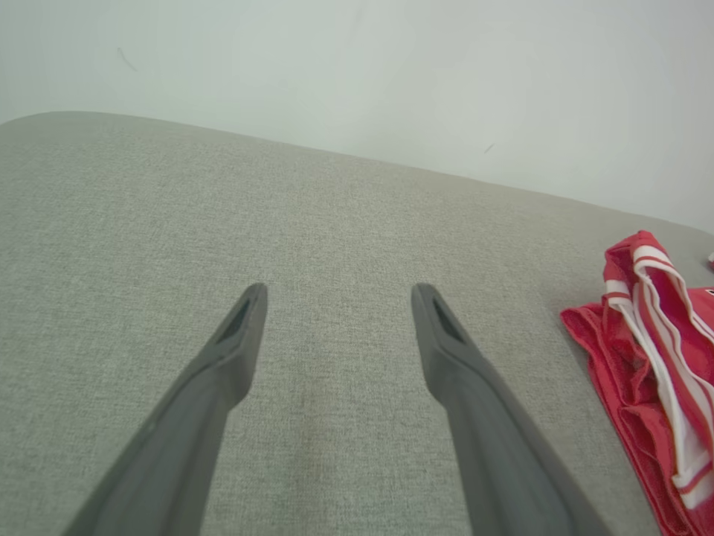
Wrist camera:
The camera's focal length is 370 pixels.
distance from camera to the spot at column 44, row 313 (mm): 175
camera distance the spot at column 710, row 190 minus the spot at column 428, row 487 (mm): 564
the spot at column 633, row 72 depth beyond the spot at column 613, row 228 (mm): 133
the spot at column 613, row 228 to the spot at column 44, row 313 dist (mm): 535
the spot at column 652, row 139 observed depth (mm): 648
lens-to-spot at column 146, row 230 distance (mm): 234
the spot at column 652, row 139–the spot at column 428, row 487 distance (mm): 760
